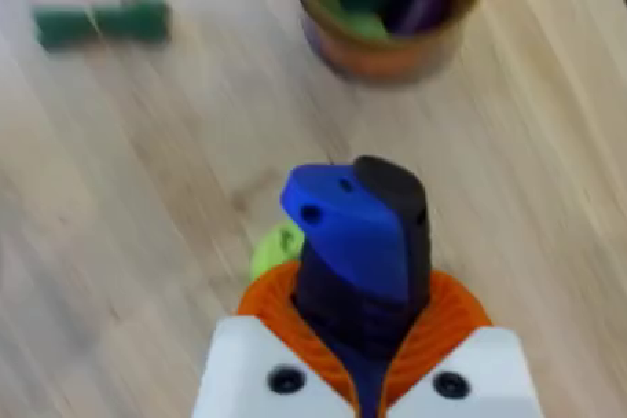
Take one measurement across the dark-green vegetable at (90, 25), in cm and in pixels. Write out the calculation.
True span ≈ 10.3 cm
Edge pixels: (37, 29), (169, 21)
Span in the image = √((169 - 37)² + (29 - 21)²) = 132 px
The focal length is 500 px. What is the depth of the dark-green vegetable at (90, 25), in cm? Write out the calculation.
Depth = focal length · true span / span in the image = 500 · 10.3 / 132 = 39.0 cm
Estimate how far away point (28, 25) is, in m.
0.414
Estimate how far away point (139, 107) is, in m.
0.425
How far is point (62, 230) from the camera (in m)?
0.413
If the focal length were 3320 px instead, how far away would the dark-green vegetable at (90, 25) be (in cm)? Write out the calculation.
Depth = focal length · true span / span in the image = 3320 · 10.3 / 132 = 259.1 cm
